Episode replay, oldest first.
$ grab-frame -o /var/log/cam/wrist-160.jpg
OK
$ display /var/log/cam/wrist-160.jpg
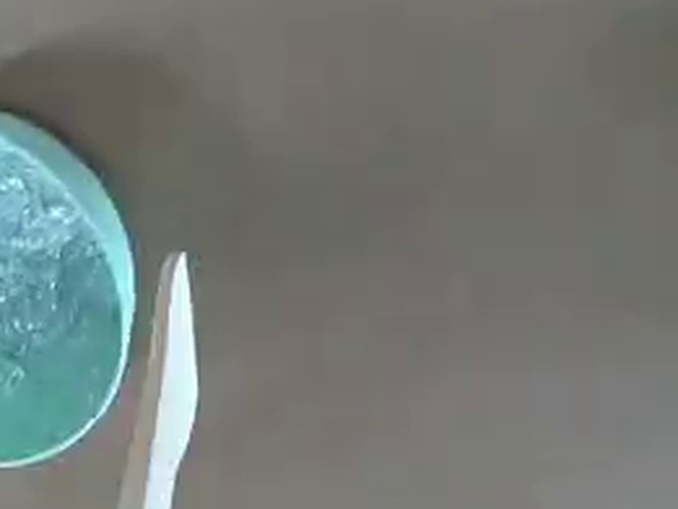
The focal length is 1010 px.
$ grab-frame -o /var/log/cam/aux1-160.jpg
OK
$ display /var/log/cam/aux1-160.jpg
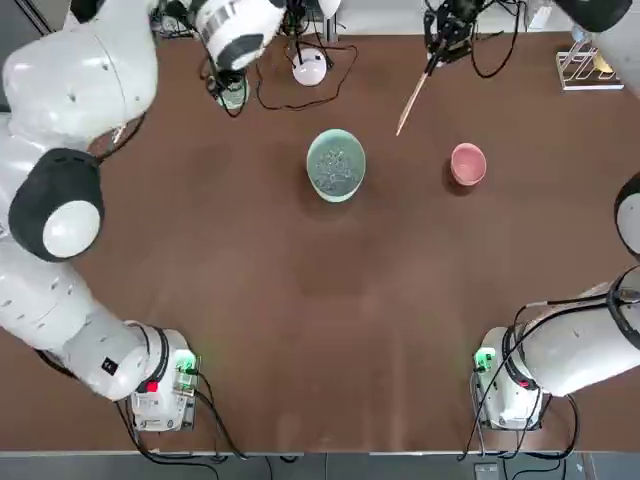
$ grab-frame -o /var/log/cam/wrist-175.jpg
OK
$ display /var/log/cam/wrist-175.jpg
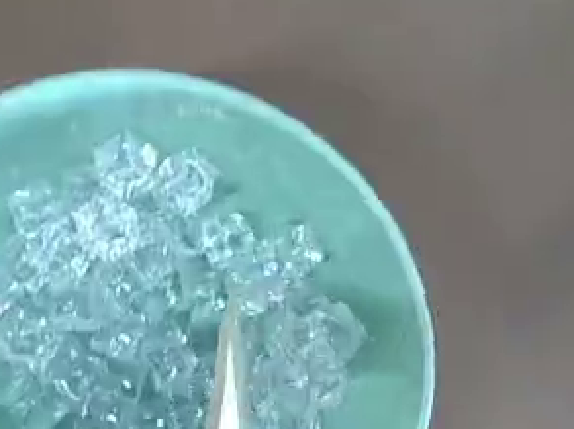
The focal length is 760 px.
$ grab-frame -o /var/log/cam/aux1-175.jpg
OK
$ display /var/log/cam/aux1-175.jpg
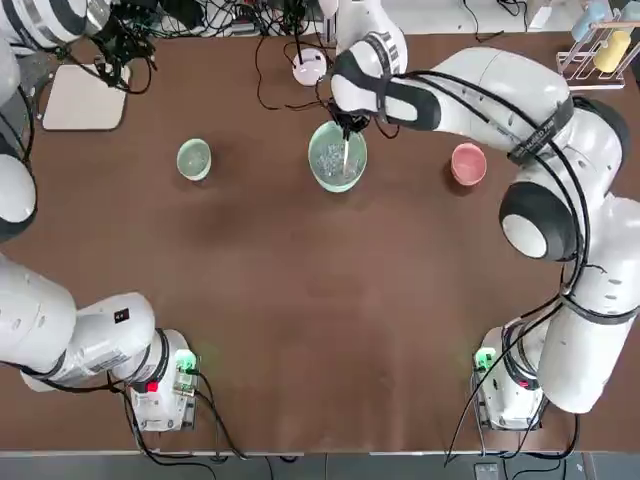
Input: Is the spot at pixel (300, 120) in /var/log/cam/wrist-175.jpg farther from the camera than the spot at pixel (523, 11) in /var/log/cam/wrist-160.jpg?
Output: No
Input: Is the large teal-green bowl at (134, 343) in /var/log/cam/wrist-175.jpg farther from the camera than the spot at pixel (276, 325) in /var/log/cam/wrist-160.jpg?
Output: No
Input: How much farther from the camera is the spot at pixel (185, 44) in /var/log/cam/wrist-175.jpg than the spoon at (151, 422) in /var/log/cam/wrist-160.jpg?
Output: 15 centimetres
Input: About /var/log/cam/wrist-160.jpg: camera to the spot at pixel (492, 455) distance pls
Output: 59 centimetres
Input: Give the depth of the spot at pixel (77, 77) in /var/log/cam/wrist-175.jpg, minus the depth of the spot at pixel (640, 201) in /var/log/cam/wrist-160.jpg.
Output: -29 centimetres
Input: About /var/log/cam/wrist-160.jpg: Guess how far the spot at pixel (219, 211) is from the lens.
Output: 55 centimetres
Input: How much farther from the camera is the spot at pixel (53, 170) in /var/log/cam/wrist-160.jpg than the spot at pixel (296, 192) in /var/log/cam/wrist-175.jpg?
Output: 16 centimetres
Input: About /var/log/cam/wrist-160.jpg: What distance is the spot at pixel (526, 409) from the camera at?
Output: 58 centimetres
